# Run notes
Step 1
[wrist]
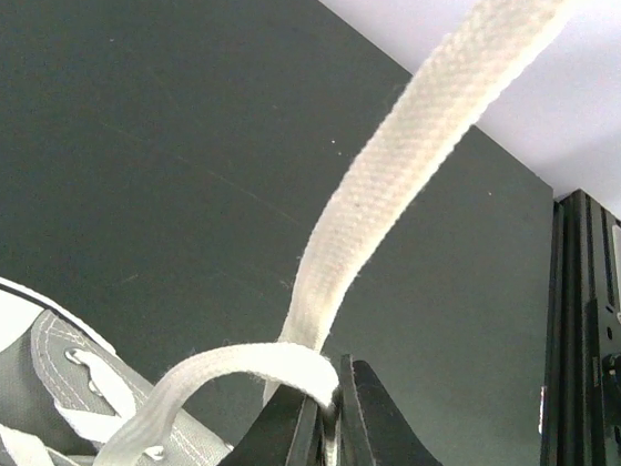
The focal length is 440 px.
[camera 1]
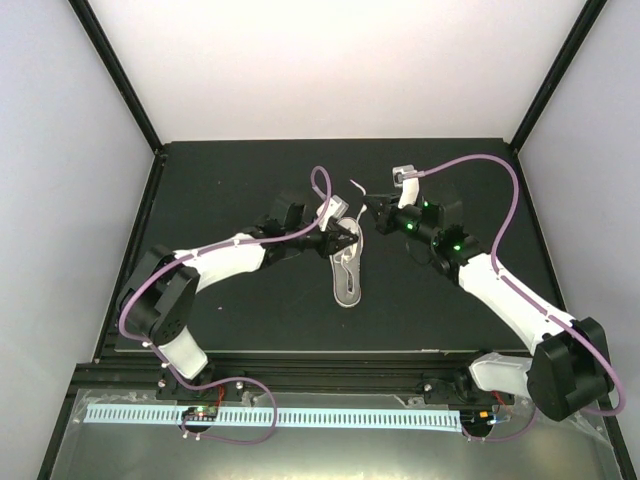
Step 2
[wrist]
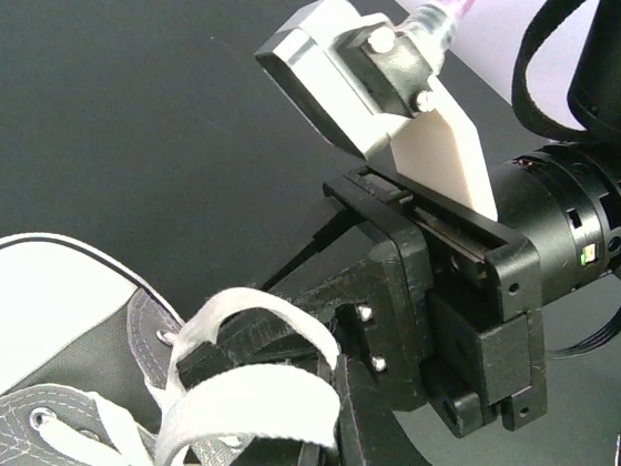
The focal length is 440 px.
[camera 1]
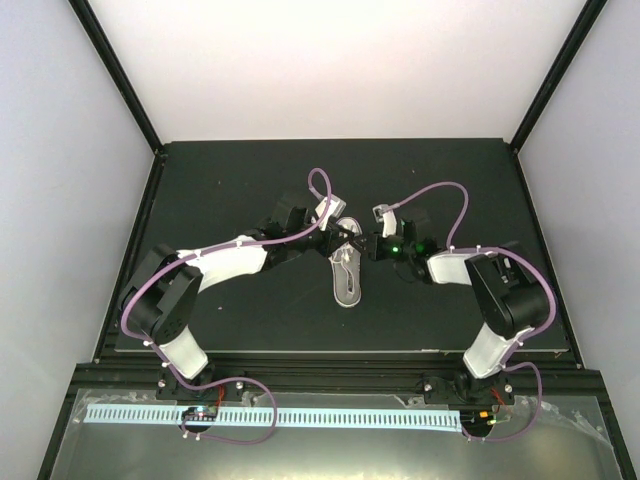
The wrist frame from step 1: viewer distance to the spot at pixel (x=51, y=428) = 15.6 centimetres
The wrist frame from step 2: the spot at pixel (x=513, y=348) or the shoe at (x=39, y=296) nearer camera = the spot at pixel (x=513, y=348)
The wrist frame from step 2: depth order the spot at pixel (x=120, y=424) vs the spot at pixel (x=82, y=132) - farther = the spot at pixel (x=82, y=132)
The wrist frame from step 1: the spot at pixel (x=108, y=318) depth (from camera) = 23.3 centimetres
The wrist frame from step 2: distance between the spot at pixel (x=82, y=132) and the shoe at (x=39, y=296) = 12.8 centimetres
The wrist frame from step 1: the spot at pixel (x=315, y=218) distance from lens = 34.2 centimetres
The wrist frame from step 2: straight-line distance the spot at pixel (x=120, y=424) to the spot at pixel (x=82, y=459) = 1.8 centimetres
